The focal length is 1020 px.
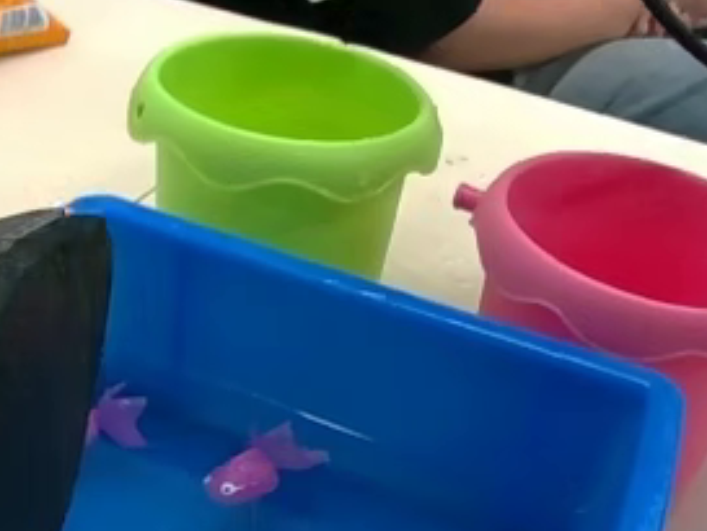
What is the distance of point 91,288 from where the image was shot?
9.4cm

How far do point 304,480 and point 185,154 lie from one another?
117 millimetres

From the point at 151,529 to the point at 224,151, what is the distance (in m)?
0.124

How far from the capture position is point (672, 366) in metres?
0.292

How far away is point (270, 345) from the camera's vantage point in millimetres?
307

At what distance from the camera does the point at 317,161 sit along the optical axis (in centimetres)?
33.8

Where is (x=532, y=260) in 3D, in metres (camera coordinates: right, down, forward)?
(0.053, -0.001, 0.305)

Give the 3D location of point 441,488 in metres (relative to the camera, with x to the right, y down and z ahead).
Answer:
(0.026, 0.068, 0.307)

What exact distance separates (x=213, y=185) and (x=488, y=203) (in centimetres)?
9.2

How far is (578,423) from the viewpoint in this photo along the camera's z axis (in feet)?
0.927

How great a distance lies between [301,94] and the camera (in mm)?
414

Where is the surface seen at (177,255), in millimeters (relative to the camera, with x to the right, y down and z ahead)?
(-53, -3, 306)

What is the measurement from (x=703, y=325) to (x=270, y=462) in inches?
5.38

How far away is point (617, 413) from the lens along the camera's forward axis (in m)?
0.277

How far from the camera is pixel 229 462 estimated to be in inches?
12.44

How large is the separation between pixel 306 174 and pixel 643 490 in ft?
0.508

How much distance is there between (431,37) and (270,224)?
64.6 cm

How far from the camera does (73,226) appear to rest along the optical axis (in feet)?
0.293
